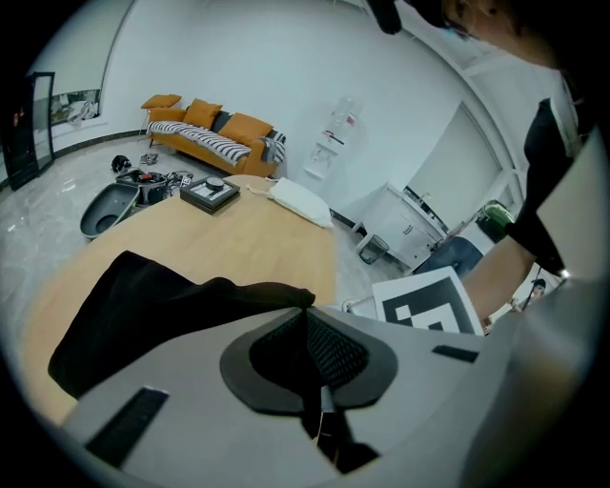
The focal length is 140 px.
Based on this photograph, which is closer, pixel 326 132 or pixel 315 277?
pixel 315 277

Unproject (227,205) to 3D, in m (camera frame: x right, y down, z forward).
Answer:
(-0.221, -0.102, 0.384)

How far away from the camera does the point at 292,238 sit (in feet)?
1.36

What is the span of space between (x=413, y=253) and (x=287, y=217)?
1834 mm

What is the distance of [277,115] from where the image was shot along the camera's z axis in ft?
4.47

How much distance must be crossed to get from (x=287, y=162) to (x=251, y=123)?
638mm

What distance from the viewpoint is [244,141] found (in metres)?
1.33

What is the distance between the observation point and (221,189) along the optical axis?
1.238 ft

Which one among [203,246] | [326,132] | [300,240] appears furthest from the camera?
[326,132]

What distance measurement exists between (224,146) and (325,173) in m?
1.03

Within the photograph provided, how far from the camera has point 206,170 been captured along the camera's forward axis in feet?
4.30

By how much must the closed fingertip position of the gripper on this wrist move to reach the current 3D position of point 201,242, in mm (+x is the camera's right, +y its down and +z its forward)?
(-217, -49, 149)

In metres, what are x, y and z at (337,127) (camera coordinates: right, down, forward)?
(0.339, -1.119, 1.185)

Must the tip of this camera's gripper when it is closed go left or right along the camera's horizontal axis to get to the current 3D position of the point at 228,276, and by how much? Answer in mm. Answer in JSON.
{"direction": "left", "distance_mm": 145}

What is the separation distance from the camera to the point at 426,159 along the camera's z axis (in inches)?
54.61

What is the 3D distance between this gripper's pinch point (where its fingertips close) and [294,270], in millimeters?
225

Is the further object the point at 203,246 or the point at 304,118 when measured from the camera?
the point at 304,118

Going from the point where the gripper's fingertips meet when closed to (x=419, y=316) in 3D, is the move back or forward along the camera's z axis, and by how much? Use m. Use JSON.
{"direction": "back", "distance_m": 0.038}

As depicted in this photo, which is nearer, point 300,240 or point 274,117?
point 300,240

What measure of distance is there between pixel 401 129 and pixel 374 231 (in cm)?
129.1

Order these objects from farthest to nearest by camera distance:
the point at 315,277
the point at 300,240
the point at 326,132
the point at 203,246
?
the point at 326,132 > the point at 300,240 > the point at 315,277 > the point at 203,246

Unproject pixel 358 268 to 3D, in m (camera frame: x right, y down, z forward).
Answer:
(0.558, 0.282, 1.385)

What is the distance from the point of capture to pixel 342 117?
1.12 meters

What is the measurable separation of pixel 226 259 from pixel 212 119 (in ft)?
6.85

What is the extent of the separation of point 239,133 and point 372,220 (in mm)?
1855

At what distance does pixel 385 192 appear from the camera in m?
1.61

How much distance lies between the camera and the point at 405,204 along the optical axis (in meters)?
1.29
